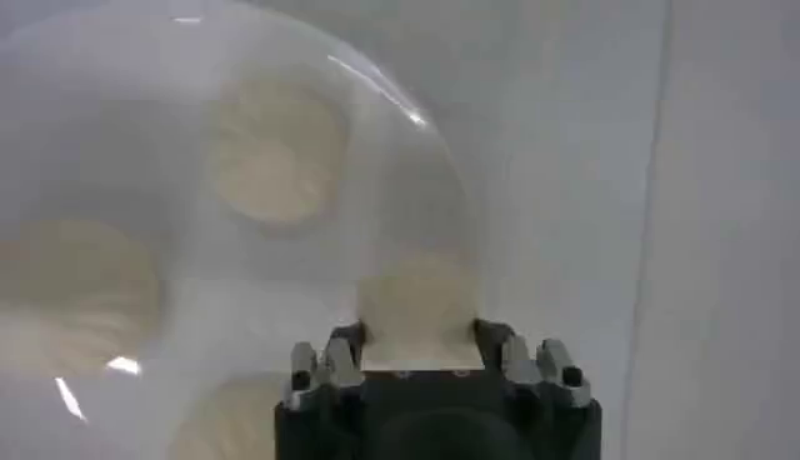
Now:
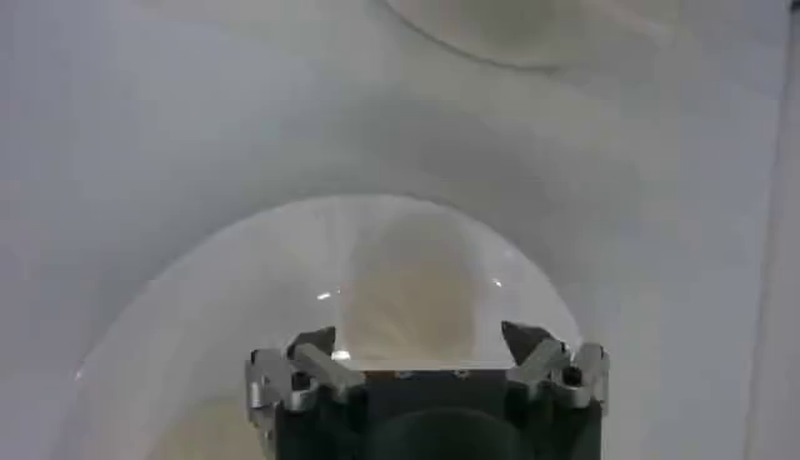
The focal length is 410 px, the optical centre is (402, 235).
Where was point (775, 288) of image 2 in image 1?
[682, 142]
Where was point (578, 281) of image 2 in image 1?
[472, 122]
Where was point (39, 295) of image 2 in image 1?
out of view
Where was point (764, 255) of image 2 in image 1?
[672, 110]
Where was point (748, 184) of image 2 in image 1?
[655, 35]
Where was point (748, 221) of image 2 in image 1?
[655, 74]
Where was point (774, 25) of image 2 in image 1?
out of view
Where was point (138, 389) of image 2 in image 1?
out of view
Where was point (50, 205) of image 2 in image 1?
out of view
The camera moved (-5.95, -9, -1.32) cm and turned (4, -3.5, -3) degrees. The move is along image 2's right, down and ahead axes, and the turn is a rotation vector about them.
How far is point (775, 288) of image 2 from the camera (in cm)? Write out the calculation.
Match in image 1: (682, 142)
Lens distortion: small
Corrected for the turn = (682, 142) rotated by (-4, 3.5, 3) degrees = (721, 184)
Parallax in y = 184 - 288 = -104 px
Pixels from centre = 184 - 235 = -51 px
Depth = (focal length * move down - pixels from centre * move ahead) / parallax = (410 * (-9) - (-51) * (-1.32)) / (-104) = (-3690 - 67.32) / (-104) = -3757.32 / (-104) = 36.1 cm
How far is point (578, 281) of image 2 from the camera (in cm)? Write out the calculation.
Match in image 1: (472, 122)
Lens distortion: small
Corrected for the turn = (472, 122) rotated by (-4, 3.5, 3) degrees = (502, 155)
Parallax in y = 155 - 281 = -126 px
Pixels from centre = 155 - 235 = -80 px
Depth = (focal length * move down - pixels from centre * move ahead) / parallax = (410 * (-9) - (-80) * (-1.32)) / (-126) = (-3690 - 105.6) / (-126) = -3795.6 / (-126) = 30.1 cm
